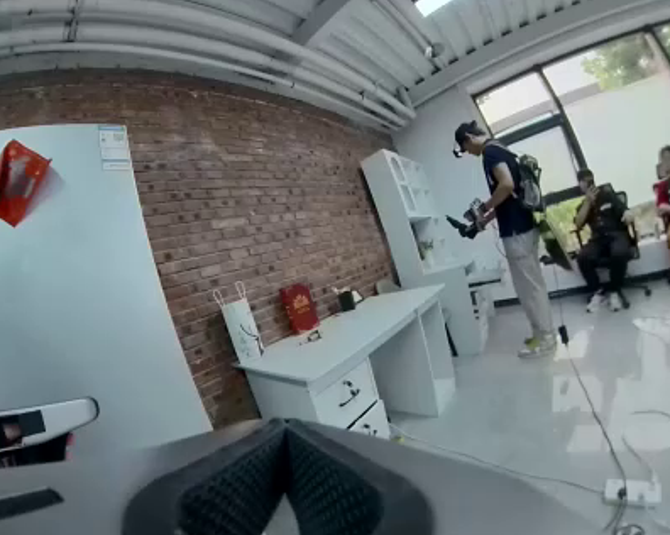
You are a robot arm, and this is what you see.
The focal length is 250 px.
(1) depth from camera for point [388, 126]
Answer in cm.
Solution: 298
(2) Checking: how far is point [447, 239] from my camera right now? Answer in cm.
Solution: 303
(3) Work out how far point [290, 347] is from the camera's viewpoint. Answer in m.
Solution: 1.09
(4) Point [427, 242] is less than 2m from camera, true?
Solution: No.
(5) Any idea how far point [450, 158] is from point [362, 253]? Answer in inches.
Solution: 72
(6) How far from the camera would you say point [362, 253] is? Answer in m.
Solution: 2.10
